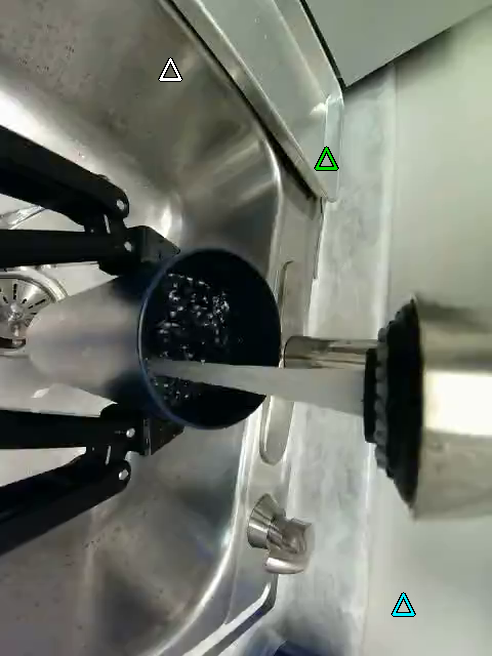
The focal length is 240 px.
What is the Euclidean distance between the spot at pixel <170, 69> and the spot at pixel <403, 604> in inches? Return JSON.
{"estimate_in": 25.1}
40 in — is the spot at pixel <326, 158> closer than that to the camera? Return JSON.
{"estimate": true}
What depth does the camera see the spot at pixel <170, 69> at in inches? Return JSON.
{"estimate_in": 9.6}
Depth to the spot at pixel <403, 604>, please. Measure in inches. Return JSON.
{"estimate_in": 10.5}
